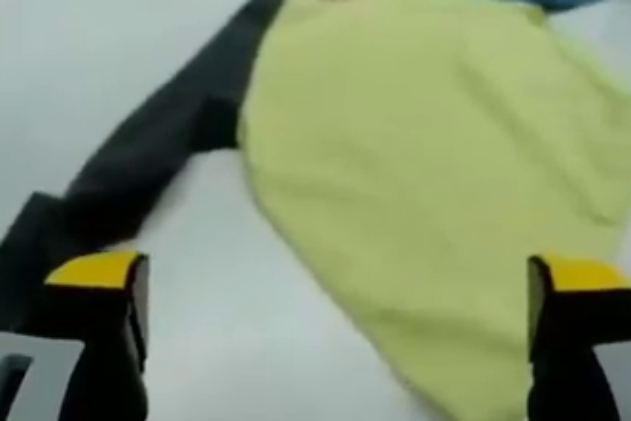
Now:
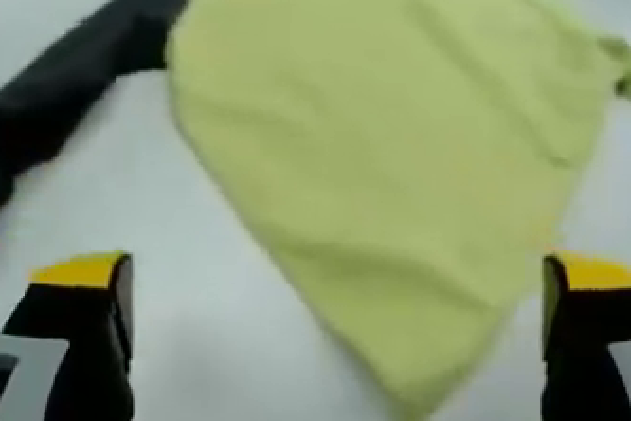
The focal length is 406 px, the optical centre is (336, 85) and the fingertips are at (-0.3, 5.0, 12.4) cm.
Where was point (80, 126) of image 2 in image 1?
[158, 204]
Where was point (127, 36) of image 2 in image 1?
[199, 116]
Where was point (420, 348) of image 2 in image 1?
[487, 393]
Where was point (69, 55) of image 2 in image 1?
[142, 135]
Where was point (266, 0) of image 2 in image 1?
[326, 75]
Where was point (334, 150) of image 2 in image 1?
[403, 221]
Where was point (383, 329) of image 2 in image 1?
[455, 378]
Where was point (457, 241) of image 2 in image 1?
[511, 298]
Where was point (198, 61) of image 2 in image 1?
[265, 136]
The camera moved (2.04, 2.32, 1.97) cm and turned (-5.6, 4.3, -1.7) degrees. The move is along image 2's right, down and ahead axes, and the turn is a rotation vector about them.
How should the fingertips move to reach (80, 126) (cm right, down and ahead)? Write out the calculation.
Same point in image 1: (158, 204)
Lens distortion: too large to triangulate
Estimated depth ≈ 20.1 cm
Right of the camera ≈ -14.8 cm
Down from the camera ≈ 2.4 cm
From the fingertips = (right, down, depth) − fingertips = (-14.8, 2.4, 20.1) − (-0.3, 5.0, 12.4) = (-14.5, -2.6, 7.7) cm
If I closed now, would that point be between the fingertips? no
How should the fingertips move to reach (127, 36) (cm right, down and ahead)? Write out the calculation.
Same point in image 1: (199, 116)
Lens distortion: too large to triangulate
Estimated depth ≈ 22.9 cm
Right of the camera ≈ -13.0 cm
Down from the camera ≈ -3.0 cm
From the fingertips = (right, down, depth) − fingertips = (-13.0, -3.0, 22.9) − (-0.3, 5.0, 12.4) = (-12.7, -8.0, 10.5) cm
If I closed now, would that point be between the fingertips? no
